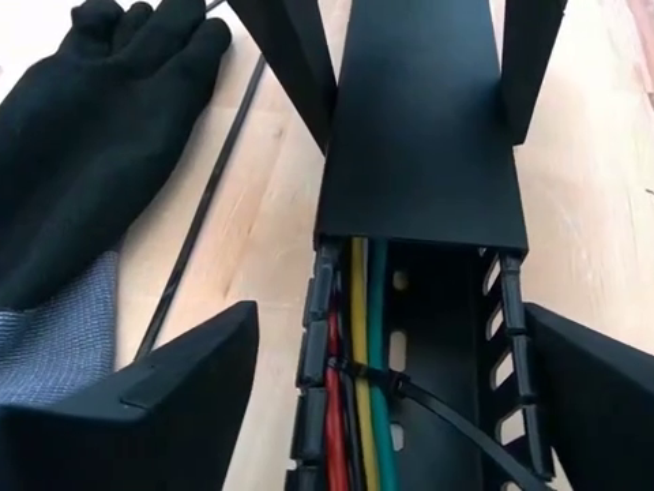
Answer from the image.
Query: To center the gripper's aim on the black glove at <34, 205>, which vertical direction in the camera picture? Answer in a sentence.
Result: In the gripper's camera frame, the direction toward the black glove at <34, 205> is up.
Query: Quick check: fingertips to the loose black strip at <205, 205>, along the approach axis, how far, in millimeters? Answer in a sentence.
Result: Moving straight along its axis, the tool tip reaches the level of the loose black strip at <205, 205> after 67 millimeters.
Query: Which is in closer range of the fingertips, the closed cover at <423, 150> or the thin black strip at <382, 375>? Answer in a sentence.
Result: Given the closed cover at <423, 150> and the thin black strip at <382, 375>, the closer one to the gripper is the thin black strip.
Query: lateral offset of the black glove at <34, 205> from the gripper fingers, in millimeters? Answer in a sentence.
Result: The left-right offset of the black glove at <34, 205> with respect to the end effector is 123 millimeters to the left.
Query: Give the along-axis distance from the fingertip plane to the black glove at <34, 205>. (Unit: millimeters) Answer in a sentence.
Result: Counting only the direction the gripper points, the black glove at <34, 205> is ahead of the jaw tips by 54 millimeters.
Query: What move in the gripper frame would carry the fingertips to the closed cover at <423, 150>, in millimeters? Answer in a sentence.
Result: It's 8 millimeters to the right, 40 millimeters up and 20 millimeters forward.
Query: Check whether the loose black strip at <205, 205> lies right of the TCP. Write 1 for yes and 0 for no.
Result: 0
